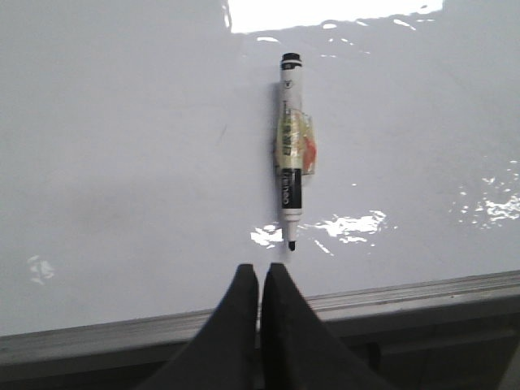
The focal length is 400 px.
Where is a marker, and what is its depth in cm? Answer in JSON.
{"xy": [289, 140], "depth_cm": 27.2}
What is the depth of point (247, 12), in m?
0.304
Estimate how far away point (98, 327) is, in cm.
27.7
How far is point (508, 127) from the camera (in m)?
0.315
